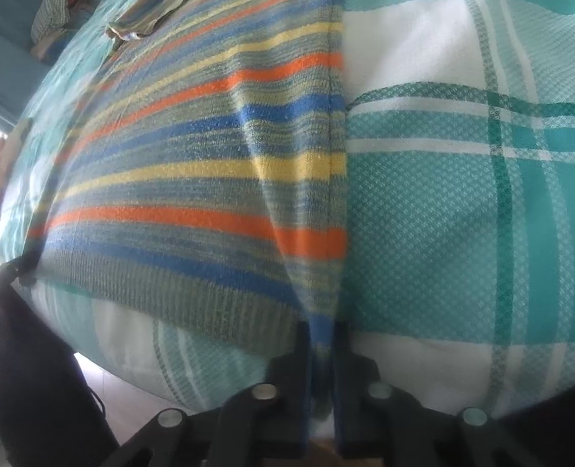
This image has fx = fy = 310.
depth of the spot at x=346, y=19 = 131mm
camera-to-spot at x=149, y=345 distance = 150mm
the spot at x=346, y=330 distance to camera = 97mm
the spot at x=357, y=18 ↔ the spot at x=346, y=19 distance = 7mm
the spot at x=557, y=91/the spot at x=357, y=18 closer to camera = the spot at x=557, y=91
the spot at x=346, y=330 / the spot at x=279, y=164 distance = 68mm
3D dist the spot at x=557, y=91 to the spot at x=185, y=111 = 186mm
